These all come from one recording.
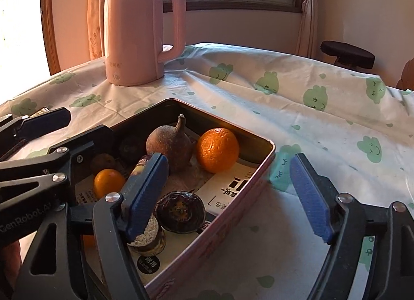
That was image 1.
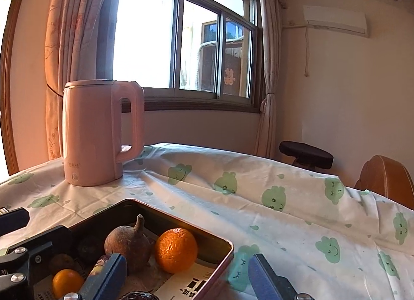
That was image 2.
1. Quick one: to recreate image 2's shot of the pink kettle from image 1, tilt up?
yes
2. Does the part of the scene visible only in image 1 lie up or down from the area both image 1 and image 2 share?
down
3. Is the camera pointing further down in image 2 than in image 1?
no
